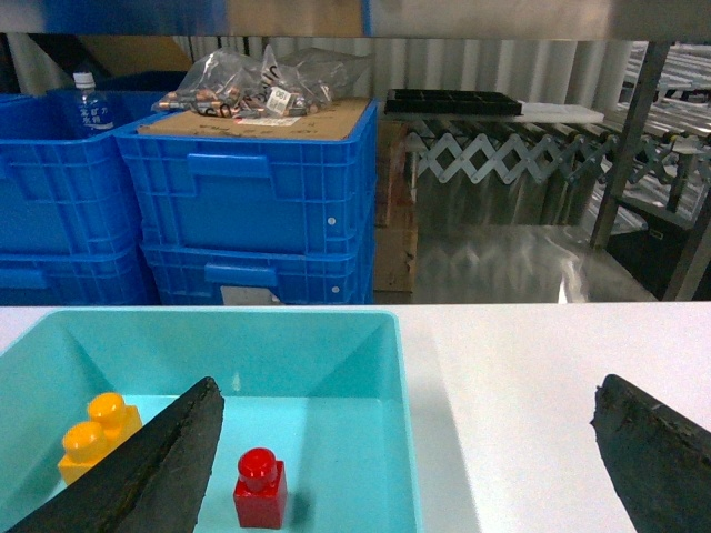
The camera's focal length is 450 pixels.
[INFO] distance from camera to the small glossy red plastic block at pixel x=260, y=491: 31.0 centimeters
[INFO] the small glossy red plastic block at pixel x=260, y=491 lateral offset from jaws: 8.0 centimeters to the left
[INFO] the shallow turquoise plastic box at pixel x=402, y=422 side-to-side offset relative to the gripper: 1.7 centimeters to the right
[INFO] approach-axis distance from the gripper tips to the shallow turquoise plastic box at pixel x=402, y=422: 13.5 centimeters
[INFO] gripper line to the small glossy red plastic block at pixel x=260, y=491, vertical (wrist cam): 21.3 centimeters down
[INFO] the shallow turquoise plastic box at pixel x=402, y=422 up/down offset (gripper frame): 16.3 centimeters down
